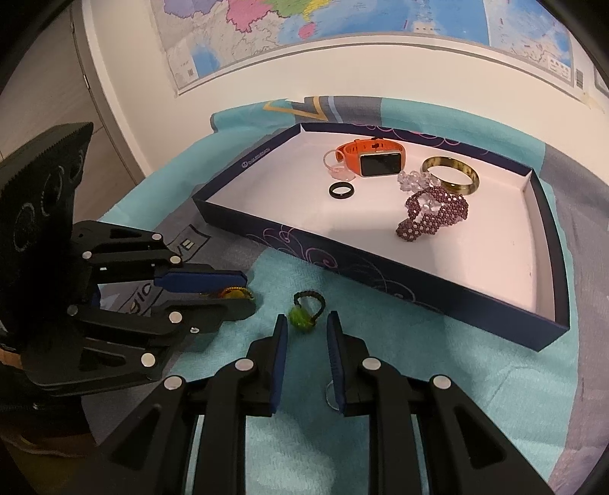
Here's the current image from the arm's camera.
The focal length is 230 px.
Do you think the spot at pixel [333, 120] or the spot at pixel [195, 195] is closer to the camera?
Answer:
the spot at pixel [195, 195]
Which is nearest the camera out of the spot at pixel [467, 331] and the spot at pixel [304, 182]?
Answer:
the spot at pixel [467, 331]
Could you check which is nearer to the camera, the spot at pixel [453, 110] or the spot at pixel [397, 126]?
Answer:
the spot at pixel [453, 110]
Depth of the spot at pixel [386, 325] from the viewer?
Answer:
12.1 cm
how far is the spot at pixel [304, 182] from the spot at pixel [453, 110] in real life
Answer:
24.4 cm
